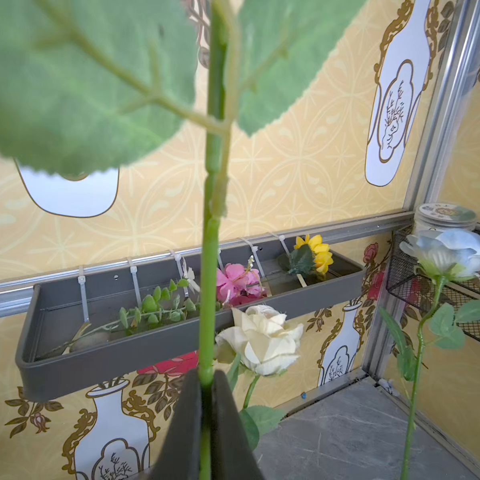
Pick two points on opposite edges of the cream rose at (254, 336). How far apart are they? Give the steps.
Actual span ≈ 6.5 cm
Opposite edges: (227, 328), (297, 351)
Apparent span = √((297 − 227)² + (351 − 328)²) = 74 px
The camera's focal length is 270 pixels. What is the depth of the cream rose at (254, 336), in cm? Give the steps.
Depth = focal length × actual span / apparent span = 270 × 6.5 / 74 = 23.7 cm
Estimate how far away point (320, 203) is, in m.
0.50
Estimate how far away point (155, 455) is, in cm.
6.0
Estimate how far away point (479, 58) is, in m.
0.48
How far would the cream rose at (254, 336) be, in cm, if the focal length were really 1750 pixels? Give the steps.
Depth = focal length × actual span / apparent span = 1750 × 6.5 / 74 = 153.7 cm
